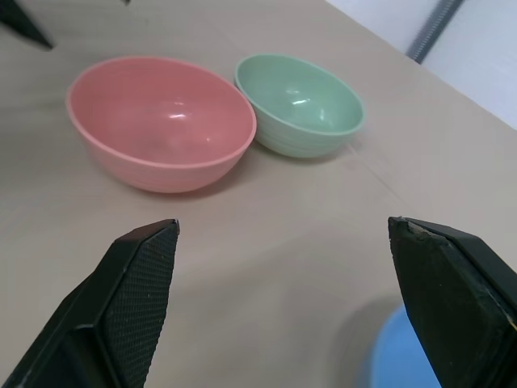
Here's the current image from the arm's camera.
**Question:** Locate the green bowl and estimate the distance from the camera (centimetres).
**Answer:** [299, 102], 37.8 cm

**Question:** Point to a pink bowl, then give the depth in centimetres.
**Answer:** [162, 122], 29.6 cm

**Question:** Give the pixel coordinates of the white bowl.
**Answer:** I don't see a white bowl.

